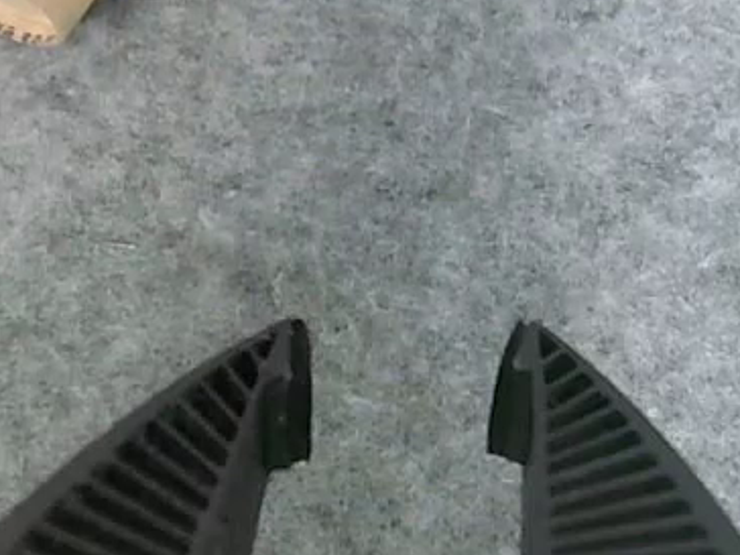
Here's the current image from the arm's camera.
Operator: how far away is the point at (125, 86) from the camera in this shot
Report lengths in centimeters. A rough figure will do. Just the number.
Robot: 18
Operator: What's the camera's distance to the point at (29, 312)? Report lengths in centimeters. A rough figure will do. Just the number.
Robot: 17
Operator: How much distance separates the camera from the point at (338, 273)? Report lengths in centimeters. A rough figure will do. Just the number.
Robot: 18
Operator: Tell me the distance from the viewpoint to the point at (214, 11). Report lengths in centimeters. A rough figure will do. Just the number.
Robot: 19
Operator: how about the point at (578, 155), is it farther than 45 cm from the camera
Robot: no
Operator: Can you tell how far the point at (198, 96) is from the camera? Report lengths in centimeters. A rough figure will do. Just the number.
Robot: 19
Operator: Please determine how far apart the point at (499, 462) and the point at (125, 86) are. Report lengths in centimeters. A rough figure will do. Just the number.
Robot: 10
